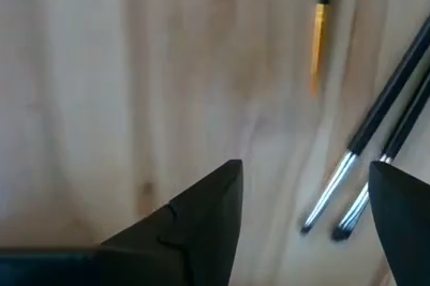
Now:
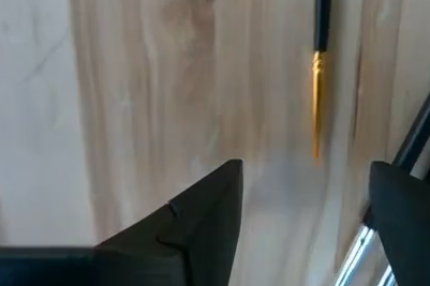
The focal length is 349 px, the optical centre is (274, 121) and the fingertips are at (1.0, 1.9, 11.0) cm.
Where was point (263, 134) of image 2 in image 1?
[272, 70]
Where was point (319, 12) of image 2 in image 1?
out of view
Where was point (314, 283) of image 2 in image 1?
[304, 195]
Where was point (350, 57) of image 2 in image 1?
[348, 10]
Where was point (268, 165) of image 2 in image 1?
[275, 96]
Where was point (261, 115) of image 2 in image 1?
[271, 54]
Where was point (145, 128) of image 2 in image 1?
[176, 62]
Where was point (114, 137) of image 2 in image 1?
[151, 69]
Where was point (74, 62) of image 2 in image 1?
[122, 3]
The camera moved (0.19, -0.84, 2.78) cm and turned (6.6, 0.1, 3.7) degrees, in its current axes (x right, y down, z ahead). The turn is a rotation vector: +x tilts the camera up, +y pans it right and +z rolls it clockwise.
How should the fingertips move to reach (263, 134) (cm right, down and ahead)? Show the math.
In image 1: (272, 70)
Lens distortion: small
Without the rotation = (272, 70) rotated by (-6.6, -0.1, -3.7) degrees = (269, 111)
Disparity in y = 111 - 134 = -23 px
Pixels from centre = 111 - 121 = -10 px
Depth = (focal length · move down - pixels from centre · move ahead) / disparity = (349 · (-0.84) - (-10) · 2.78) / (-23) = (-293.16 - (-27.8)) / (-23) = -265.36 / (-23) = 11.5 cm
Right of the camera = (x - centre x) · depth / focal length = (263 - 274) · 11.5 / 349 = -0.4 cm
Down from the camera = (y - centre y) · depth / focal length = (134 - 121) · 11.5 / 349 = 0.4 cm
From the fingertips = (right, down, depth) - fingertips = (-0.4, 0.4, 11.5) - (1.0, 1.9, 11.0) = (-1.4, -1.5, 0.5) cm
Between the fingers? maybe
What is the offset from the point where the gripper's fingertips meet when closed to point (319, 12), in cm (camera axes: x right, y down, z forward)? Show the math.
In image 1: out of view, so can't triangulate
Depth ≈ 10.3 cm
Right of the camera = (x - centre x) · depth / focal length = (319 - 274) · 10.3 / 349 = 1.3 cm
Down from the camera = (y - centre y) · depth / focal length = (12 - 121) · 10.3 / 349 = -3.2 cm
From the fingertips = (right, down, depth) - fingertips = (1.3, -3.2, 10.3) - (1.0, 1.9, 11.0) = (0.3, -5.1, -0.7) cm
Between the fingers? no
